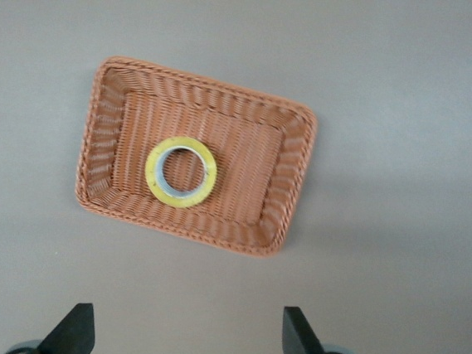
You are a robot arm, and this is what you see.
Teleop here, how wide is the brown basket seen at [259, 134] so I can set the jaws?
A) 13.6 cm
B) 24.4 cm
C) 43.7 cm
B

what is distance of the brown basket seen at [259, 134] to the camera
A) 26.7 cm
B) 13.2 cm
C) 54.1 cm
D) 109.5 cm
C

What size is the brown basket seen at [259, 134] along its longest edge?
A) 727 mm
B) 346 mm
B

